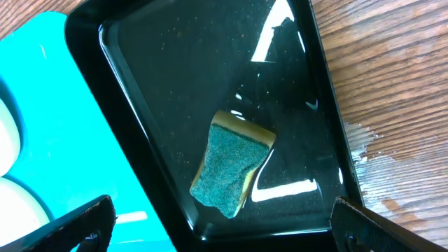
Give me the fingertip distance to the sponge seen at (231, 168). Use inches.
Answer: 4.2 inches
